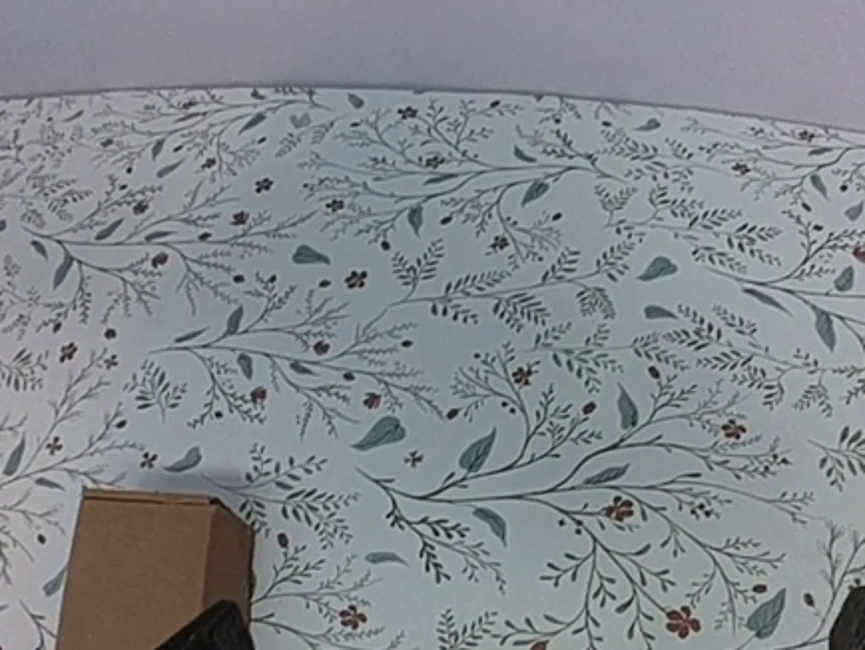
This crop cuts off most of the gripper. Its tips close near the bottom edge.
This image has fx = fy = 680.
Figure out whether the box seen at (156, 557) lies left or right of the hand. Tell me briefly.

My answer: left.

How far forward must the end effector still travel before its fingertips draw level with the box? I need it in inches. Tell me briefly.

Close to 6 inches.

